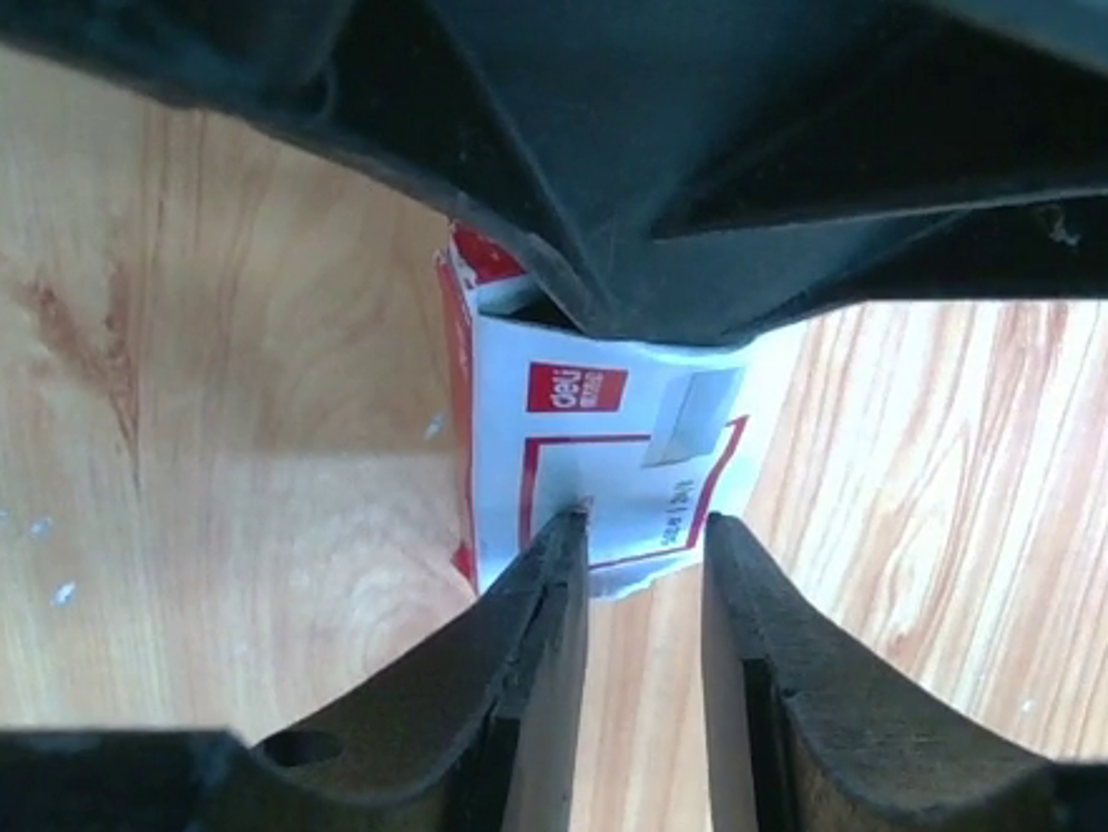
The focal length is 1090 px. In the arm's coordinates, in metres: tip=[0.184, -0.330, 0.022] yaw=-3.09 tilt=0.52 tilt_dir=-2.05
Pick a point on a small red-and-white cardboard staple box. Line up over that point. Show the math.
Small red-and-white cardboard staple box: at (619, 426)
Going straight down, the gripper lands at: (639, 524)
Gap right in the image ≈ -0.008 m
Gap up in the image ≈ 0.024 m
Image right, in the arm's axes = (cos(yaw), sin(yaw)) = (cos(-3.09), sin(-3.09)) = (-0.999, -0.052)
Image up, in the arm's axes = (-sin(yaw), cos(yaw)) = (0.052, -0.999)
Move = gap right × image right + gap up × image up = -0.008 × (-0.999, -0.052) + 0.024 × (0.052, -0.999) = (0.009, -0.024) m
Target = tip + move = (0.184, -0.330) + (0.009, -0.024) = (0.193, -0.354) m
Length of the move = √(0.009² + (-0.024)²) = 0.026 m
Lined up before moving (within 0.02 m)? 0.026 ≥ 0.02, so no
